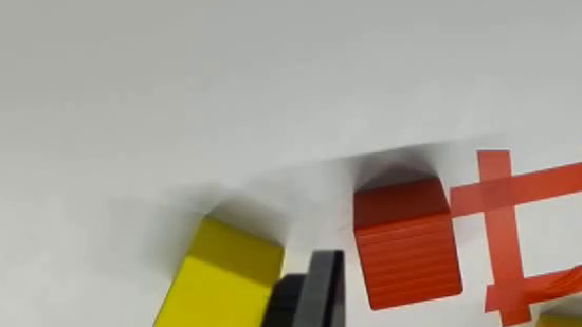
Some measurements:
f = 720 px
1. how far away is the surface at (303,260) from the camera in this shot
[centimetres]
Roughly 42.1 centimetres from the viewpoint.
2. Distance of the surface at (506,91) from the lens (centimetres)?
I'd estimate 38.0 centimetres.
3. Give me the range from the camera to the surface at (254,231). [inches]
Estimated at 16.4 inches.
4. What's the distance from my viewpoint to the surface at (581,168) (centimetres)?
39.1 centimetres.
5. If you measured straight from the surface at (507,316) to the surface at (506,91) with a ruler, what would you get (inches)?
~5.5 inches
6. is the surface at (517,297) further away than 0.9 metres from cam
No
